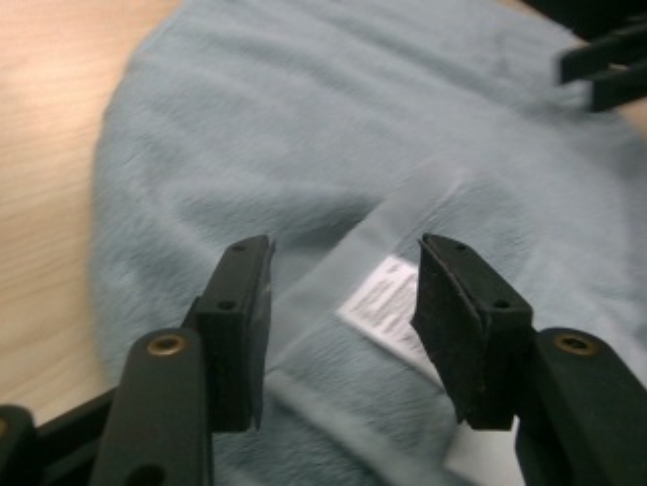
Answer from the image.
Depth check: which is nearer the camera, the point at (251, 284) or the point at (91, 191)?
point at (251, 284)
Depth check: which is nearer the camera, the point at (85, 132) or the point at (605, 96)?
point at (85, 132)
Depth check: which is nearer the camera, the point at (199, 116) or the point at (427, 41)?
point at (199, 116)
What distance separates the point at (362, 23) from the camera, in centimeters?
35.2
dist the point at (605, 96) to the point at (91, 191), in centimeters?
29.9
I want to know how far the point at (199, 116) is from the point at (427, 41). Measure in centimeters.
23.2
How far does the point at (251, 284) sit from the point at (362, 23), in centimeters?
33.0
